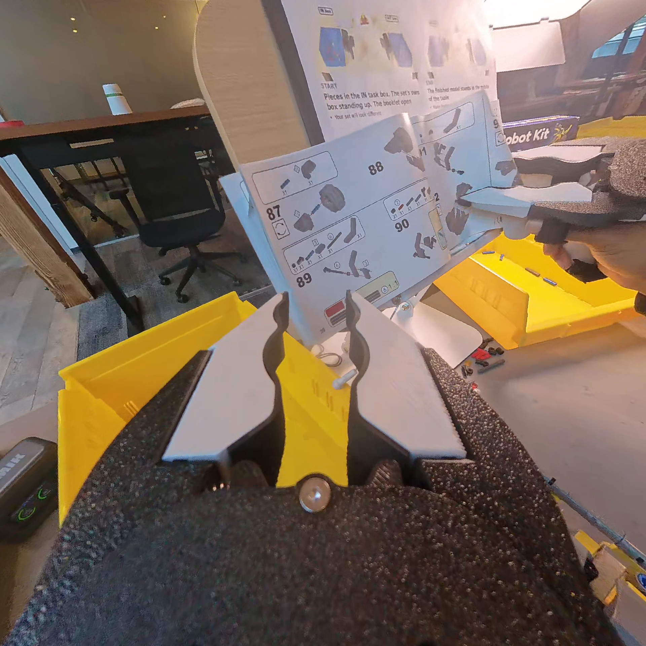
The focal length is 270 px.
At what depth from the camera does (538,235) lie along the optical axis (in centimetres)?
26.8

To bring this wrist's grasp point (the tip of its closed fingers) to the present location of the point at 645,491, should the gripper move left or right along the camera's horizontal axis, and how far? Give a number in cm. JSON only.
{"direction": "right", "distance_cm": 29.0}

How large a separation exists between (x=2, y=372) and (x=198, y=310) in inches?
78.44

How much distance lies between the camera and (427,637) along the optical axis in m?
0.037

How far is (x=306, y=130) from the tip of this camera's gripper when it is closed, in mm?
133

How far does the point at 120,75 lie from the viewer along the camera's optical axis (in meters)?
2.535

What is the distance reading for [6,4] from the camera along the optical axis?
206.3 centimetres

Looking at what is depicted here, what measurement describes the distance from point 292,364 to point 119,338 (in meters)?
1.786

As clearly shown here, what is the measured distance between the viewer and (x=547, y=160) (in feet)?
0.856

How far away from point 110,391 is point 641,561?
46.4 centimetres

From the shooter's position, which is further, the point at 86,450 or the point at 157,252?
the point at 157,252

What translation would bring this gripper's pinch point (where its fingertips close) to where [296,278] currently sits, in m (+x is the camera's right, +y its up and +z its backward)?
(-0.020, 0.020, -0.056)

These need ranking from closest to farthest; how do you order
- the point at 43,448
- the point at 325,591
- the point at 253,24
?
1. the point at 325,591
2. the point at 253,24
3. the point at 43,448

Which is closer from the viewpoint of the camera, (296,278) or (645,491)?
(296,278)

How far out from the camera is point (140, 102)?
2.671m

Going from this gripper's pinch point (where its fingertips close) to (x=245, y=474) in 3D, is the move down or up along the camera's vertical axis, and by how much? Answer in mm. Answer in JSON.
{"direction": "down", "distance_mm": 47}

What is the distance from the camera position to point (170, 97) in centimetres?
277.8

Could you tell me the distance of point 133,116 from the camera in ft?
3.565

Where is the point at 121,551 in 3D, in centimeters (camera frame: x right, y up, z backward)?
(-3.4, -3.8, -4.5)

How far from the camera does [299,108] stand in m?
0.192

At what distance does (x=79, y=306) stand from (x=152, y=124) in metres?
1.496

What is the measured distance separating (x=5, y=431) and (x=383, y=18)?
0.639 metres

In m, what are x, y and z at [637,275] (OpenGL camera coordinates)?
(0.299, 0.045, -0.258)

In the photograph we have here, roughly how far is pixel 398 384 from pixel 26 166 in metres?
1.710

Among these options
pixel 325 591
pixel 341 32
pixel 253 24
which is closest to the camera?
pixel 325 591

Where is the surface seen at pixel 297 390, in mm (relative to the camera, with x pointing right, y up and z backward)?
(-32, -84, -340)

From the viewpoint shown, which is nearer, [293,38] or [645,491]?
[293,38]
